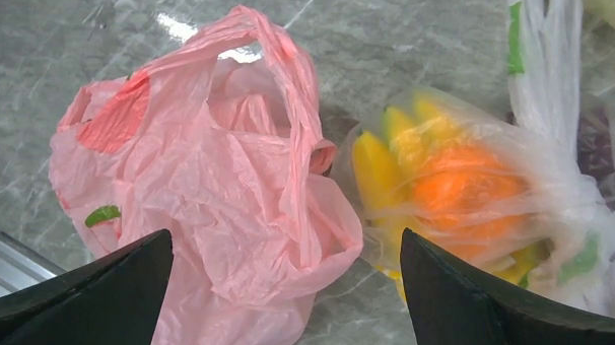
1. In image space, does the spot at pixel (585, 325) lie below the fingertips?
yes
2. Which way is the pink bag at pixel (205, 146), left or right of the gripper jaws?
left
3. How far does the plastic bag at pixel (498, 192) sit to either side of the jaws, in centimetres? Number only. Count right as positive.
+12.8
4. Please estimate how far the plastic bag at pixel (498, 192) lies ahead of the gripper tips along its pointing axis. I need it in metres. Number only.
0.075
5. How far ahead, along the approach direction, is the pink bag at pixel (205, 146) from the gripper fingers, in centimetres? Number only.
9.8
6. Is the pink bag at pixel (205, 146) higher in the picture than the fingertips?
yes
